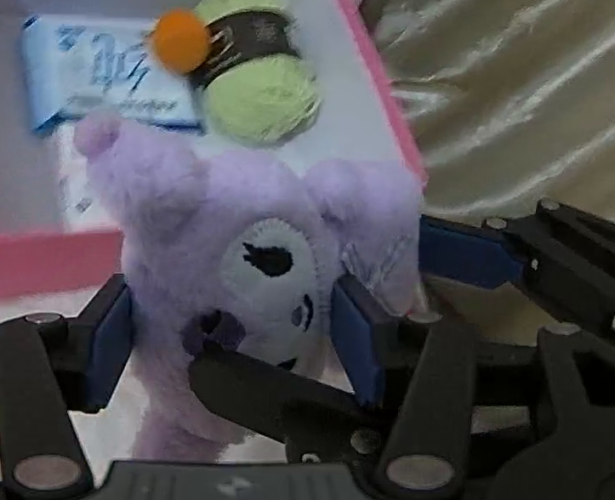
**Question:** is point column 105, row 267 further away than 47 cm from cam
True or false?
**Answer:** false

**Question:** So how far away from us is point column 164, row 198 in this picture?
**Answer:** 13 cm

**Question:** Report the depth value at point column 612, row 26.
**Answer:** 59 cm

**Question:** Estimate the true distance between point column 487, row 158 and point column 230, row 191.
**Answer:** 65 cm

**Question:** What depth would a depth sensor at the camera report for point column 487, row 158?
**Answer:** 74 cm

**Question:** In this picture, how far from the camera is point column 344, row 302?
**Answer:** 13 cm

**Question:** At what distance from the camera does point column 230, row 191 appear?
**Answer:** 14 cm

